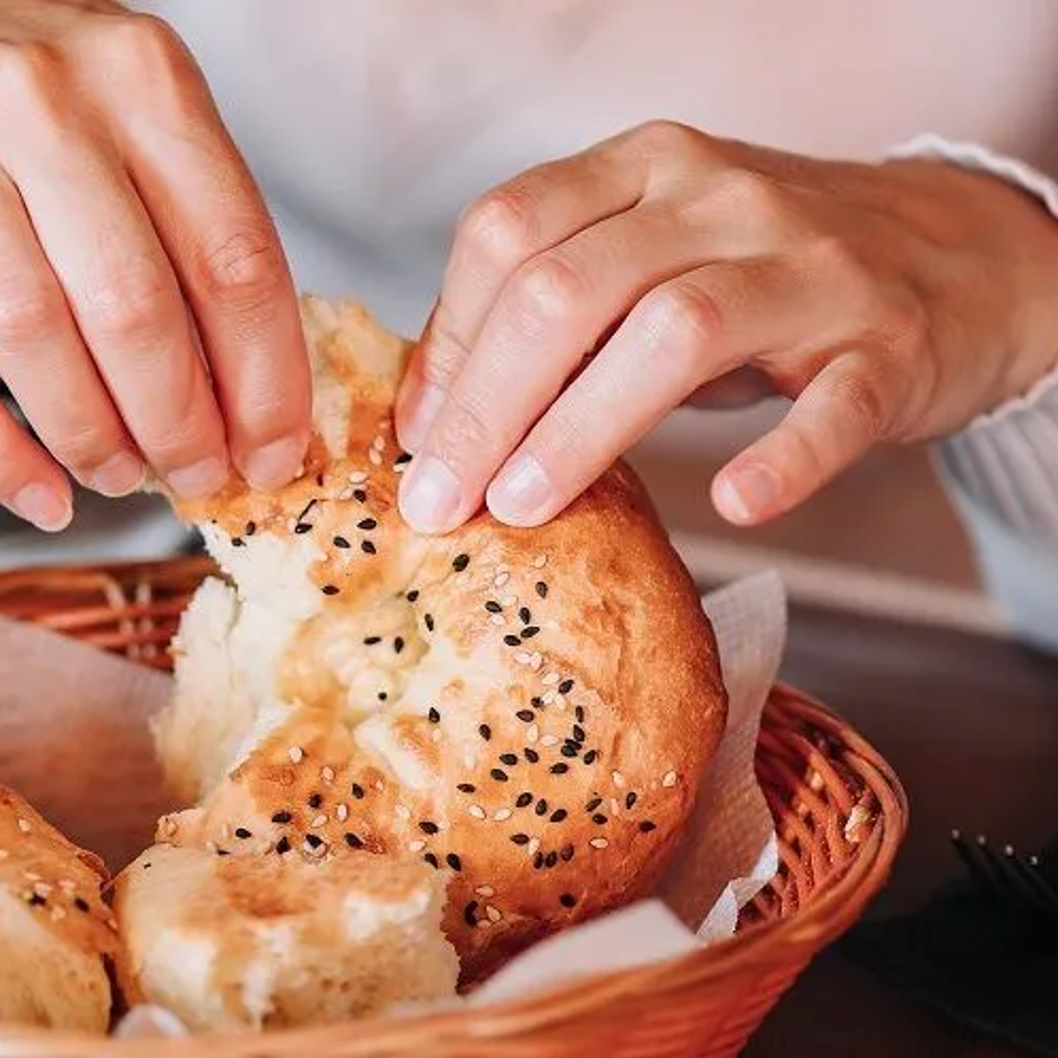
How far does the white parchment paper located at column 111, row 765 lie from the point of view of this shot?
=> 802 millimetres
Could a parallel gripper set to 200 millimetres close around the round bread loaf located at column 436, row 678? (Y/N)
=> Y
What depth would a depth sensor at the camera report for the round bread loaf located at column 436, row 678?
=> 725 millimetres
